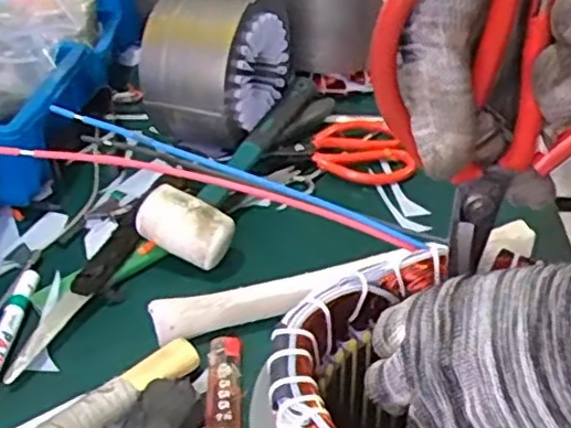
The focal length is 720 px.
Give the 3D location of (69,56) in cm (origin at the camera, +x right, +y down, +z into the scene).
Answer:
(-21.5, -15.6, 72.0)

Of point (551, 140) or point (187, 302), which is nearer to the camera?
point (551, 140)

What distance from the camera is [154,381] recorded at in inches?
18.01

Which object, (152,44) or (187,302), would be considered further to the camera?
(152,44)

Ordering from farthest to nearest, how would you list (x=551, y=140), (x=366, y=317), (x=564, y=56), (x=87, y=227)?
1. (x=87, y=227)
2. (x=366, y=317)
3. (x=551, y=140)
4. (x=564, y=56)

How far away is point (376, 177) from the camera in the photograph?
66.9cm

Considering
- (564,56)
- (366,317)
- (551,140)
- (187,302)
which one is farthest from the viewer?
(187,302)

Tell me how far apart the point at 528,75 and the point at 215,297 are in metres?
0.314

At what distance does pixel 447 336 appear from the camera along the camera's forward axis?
25.1 centimetres

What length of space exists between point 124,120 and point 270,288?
33.6 centimetres

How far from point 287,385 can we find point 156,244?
34.3cm

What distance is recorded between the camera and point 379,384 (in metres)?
0.278

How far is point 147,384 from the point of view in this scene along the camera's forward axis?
46.7 centimetres

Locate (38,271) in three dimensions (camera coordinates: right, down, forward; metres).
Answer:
(-0.201, 0.047, 0.581)

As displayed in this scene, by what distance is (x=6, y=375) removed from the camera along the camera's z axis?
0.488 meters

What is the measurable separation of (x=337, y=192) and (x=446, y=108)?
0.428m

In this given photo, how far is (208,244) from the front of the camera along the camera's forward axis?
55.4 centimetres

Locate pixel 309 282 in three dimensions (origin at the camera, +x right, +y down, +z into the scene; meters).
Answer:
(0.018, 0.051, 0.528)

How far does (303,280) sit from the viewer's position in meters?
0.531

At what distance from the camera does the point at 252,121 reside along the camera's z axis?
2.259ft

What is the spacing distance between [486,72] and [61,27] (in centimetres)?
55.2

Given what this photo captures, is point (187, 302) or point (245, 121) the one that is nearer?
point (187, 302)

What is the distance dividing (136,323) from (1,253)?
0.499 ft
